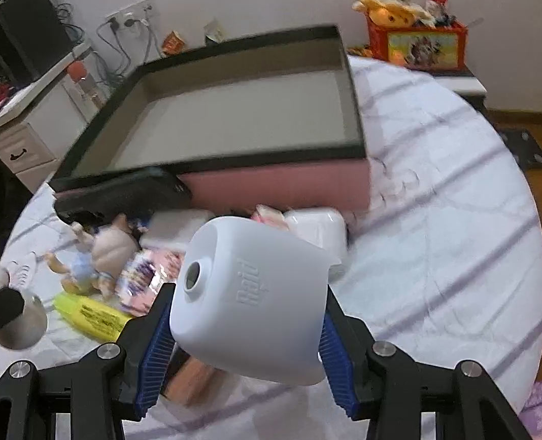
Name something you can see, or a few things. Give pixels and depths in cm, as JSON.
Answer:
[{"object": "baby doll", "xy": [102, 251], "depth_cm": 20.7}, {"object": "white earbud case", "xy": [315, 226], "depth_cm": 19.0}, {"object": "yellow highlighter", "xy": [92, 315], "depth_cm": 19.2}, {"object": "copper cylinder", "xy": [199, 373], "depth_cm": 14.5}, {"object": "black case", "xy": [128, 193], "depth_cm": 21.0}]

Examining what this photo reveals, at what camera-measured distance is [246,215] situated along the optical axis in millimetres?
233

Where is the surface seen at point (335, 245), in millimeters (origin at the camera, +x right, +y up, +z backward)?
(39, -15, -185)

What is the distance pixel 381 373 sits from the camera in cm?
6.9

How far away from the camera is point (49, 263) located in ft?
0.658

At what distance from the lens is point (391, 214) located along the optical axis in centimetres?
20.8

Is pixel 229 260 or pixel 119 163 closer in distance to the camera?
pixel 229 260

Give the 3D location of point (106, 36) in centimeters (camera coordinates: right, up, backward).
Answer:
(-67.5, 77.9, -101.7)

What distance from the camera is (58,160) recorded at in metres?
0.921

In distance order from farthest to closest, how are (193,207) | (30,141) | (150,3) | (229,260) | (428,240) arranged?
(150,3), (30,141), (193,207), (428,240), (229,260)

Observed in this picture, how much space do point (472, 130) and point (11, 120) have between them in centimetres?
123.7

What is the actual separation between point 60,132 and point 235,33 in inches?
29.97

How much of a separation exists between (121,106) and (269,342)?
1.200ft

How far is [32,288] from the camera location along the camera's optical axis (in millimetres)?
233

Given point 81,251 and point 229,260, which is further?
point 81,251

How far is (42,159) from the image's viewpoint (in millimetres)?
894

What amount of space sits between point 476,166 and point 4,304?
1.094 ft

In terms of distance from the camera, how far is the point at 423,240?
18.9 cm
